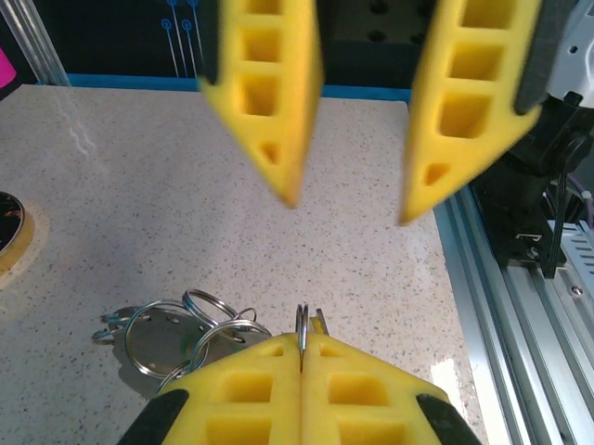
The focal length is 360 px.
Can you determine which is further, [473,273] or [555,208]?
[555,208]

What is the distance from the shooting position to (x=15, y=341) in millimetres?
319

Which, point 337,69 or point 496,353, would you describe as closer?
point 496,353

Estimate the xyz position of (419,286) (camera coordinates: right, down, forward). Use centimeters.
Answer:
(12.2, 6.5, 36.1)

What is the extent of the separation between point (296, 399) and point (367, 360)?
20 mm

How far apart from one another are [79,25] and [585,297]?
0.858 m

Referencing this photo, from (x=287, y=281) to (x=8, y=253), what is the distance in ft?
0.955

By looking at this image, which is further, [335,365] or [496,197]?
[496,197]

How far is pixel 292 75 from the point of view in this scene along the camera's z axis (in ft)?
0.286

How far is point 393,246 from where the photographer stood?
15.65 inches

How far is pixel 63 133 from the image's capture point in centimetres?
55.0

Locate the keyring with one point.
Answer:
(302, 320)

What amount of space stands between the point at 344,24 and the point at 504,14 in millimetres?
65

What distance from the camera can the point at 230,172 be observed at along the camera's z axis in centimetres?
48.5

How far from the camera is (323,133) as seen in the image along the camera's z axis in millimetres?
550

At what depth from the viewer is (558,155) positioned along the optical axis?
33.5cm

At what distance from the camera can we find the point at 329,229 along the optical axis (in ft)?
1.363

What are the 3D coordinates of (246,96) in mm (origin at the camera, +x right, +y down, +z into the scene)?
(-13, -33, 95)
